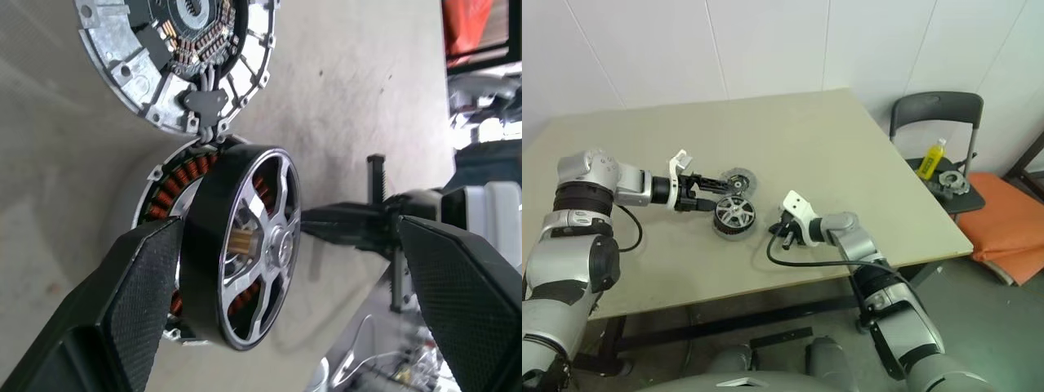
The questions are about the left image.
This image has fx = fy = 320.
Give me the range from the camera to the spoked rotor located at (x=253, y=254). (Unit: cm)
Maybe 12.8 centimetres.
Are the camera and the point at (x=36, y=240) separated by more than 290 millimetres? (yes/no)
No.
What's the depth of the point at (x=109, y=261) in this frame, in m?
Maybe 0.069 metres.
